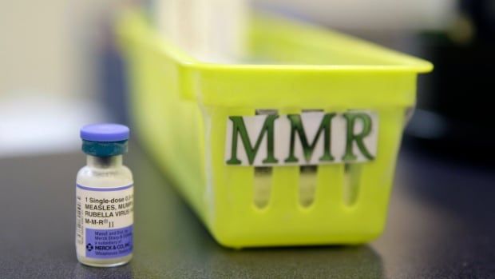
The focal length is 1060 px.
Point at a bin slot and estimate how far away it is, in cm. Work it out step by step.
Location: (263, 175)
Endpoints: (261, 208), (267, 109)
Apparent size = √((267 − 261)² + (208 − 109)²) = 99 px
Real size ≈ 3.2 cm
Distance from the camera = focal length × real size / apparent size = 1060 × 3.2 / 99 = 34.3 cm
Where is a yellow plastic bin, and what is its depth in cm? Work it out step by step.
Location: (278, 89)
Endpoints: (132, 94), (395, 159)
Apparent size = √((395 − 132)² + (159 − 94)²) = 271 px
Real size ≈ 8.9 cm
Distance from the camera = focal length × real size / apparent size = 1060 × 8.9 / 271 = 34.8 cm
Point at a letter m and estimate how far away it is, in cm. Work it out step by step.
Location: (247, 142)
Endpoints: (231, 145), (273, 136)
Apparent size = √((273 − 231)² + (145 − 136)²) = 43 px
Real size ≈ 1.4 cm
Distance from the camera = focal length × real size / apparent size = 1060 × 1.4 / 43 = 34.5 cm
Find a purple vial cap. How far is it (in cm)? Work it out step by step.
Location: (104, 133)
Endpoints: (81, 133), (128, 132)
Apparent size = √((128 − 81)² + (133 − 132)²) = 47 px
Real size ≈ 1.5 cm
Distance from the camera = focal length × real size / apparent size = 1060 × 1.5 / 47 = 33.8 cm
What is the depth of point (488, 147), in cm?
46.5
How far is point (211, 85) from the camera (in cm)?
32.7
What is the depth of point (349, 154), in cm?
34.2
